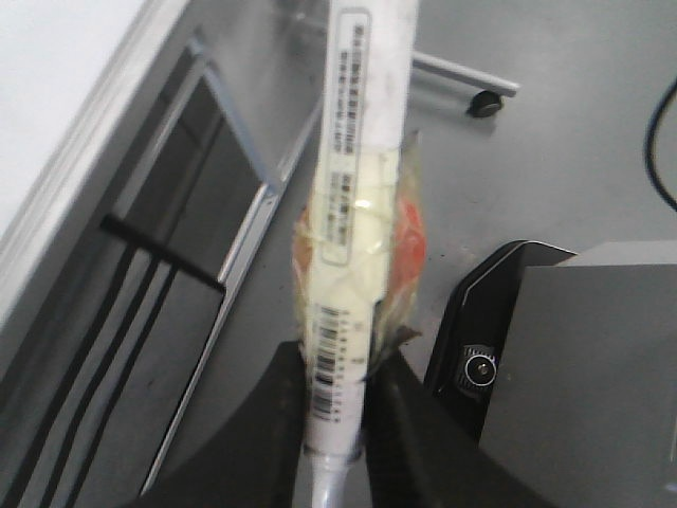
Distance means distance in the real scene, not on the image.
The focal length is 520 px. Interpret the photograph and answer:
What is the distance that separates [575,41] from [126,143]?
1.158 metres

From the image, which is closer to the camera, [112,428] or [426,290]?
[112,428]

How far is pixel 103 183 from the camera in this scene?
293 mm

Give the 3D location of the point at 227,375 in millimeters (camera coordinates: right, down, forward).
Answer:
(-217, 277, 1020)

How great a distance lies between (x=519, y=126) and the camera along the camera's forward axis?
113.8 centimetres

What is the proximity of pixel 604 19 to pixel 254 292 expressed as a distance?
0.990m

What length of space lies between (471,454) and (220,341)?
1.016 meters

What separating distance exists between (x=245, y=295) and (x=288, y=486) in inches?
39.72

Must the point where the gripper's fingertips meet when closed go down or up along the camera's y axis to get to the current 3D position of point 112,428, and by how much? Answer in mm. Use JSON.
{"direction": "down", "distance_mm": 134}

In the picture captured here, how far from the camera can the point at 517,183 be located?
1104 mm

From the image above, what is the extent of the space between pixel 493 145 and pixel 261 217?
64.9cm

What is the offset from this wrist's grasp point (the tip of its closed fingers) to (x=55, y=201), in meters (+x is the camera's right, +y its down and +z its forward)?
(-0.134, -0.048, 0.134)

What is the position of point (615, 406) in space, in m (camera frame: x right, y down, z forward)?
(0.284, 0.180, 0.543)

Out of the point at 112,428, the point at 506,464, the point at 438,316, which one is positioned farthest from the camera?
the point at 438,316

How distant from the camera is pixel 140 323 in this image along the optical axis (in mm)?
431

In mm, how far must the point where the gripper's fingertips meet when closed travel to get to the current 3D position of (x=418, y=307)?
951

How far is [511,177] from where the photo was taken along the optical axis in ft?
3.639

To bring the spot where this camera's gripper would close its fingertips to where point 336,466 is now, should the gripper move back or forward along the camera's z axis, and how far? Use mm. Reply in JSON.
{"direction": "back", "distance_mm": 18}

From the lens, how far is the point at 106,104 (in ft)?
0.857

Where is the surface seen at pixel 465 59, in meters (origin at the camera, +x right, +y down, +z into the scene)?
(0.286, -0.390, 1.183)

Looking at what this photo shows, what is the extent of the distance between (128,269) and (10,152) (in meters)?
0.165

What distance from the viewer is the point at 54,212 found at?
0.250 m

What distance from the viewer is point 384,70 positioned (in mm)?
80

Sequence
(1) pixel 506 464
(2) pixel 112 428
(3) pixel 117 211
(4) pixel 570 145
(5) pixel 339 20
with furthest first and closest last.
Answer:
(4) pixel 570 145 > (1) pixel 506 464 > (2) pixel 112 428 > (3) pixel 117 211 > (5) pixel 339 20

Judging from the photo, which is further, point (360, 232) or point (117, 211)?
point (117, 211)

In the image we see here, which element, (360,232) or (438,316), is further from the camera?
(438,316)

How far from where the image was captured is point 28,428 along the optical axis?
342 millimetres
